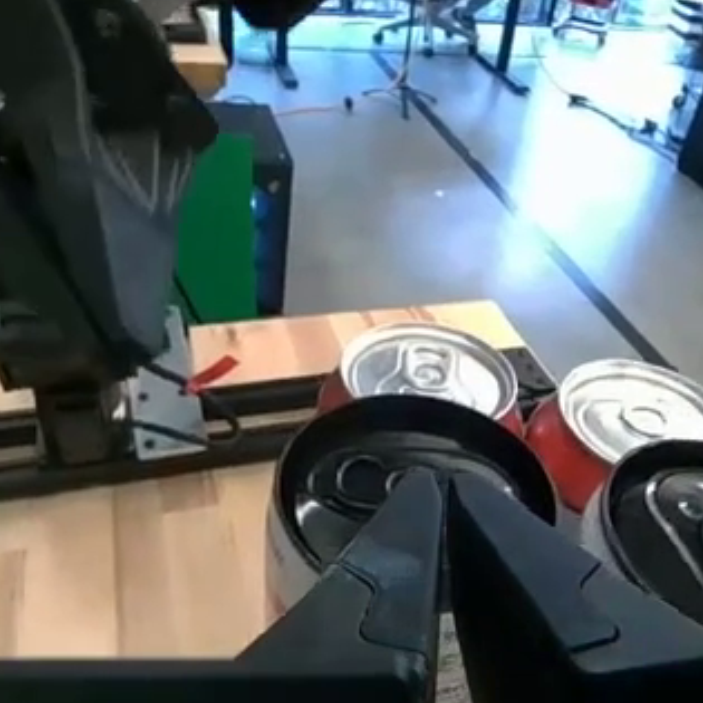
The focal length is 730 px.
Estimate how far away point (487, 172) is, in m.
3.184
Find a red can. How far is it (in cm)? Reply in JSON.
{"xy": [409, 358], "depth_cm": 22.5}
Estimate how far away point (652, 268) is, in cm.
264.5
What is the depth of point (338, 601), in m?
0.067
